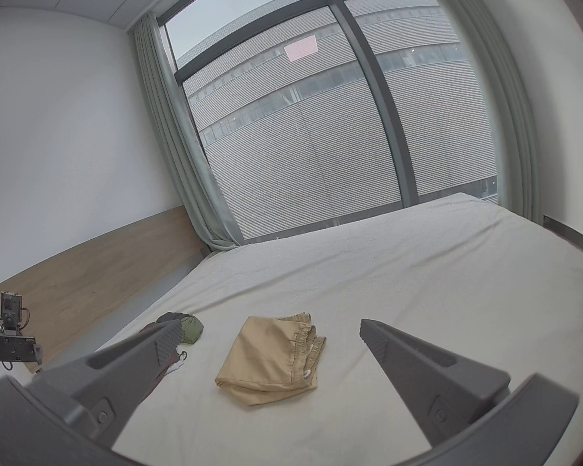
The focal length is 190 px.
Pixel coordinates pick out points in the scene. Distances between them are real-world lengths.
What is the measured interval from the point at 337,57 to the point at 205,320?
1.739m

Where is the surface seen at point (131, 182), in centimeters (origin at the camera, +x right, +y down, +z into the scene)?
(-109.5, -34.4, 101.9)

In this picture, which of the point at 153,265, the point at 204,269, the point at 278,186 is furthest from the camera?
the point at 278,186

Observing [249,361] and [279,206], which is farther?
[279,206]

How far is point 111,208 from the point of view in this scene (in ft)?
2.815

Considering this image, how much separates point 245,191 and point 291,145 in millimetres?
497

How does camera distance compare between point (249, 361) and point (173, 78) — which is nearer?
point (249, 361)

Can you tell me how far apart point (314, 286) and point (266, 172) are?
0.972 m

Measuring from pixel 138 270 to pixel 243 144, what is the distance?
113.1cm

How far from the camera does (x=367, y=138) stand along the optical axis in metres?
1.200

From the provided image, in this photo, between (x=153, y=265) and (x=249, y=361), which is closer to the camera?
(x=249, y=361)

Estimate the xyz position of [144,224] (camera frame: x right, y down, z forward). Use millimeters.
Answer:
(-952, -48, 1033)

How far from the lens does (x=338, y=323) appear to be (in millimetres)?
501

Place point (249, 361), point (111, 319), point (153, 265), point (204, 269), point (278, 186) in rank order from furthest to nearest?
point (278, 186), point (204, 269), point (153, 265), point (111, 319), point (249, 361)

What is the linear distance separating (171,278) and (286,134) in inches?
50.73

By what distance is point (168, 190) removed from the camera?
52.34 inches

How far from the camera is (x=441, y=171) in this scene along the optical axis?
107.7 cm

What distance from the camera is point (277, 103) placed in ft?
3.912

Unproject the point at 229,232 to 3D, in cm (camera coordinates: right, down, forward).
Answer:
(-49.1, -0.2, 147.8)

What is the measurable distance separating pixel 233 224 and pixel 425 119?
1.580 m

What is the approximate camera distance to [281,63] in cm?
107.9

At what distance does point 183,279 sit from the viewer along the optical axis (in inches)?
44.38

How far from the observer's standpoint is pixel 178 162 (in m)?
1.264
